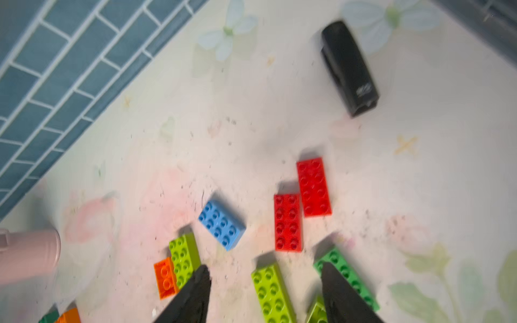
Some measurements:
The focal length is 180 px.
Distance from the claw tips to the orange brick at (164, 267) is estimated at 25 cm.
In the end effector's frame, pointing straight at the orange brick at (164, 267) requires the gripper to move down.
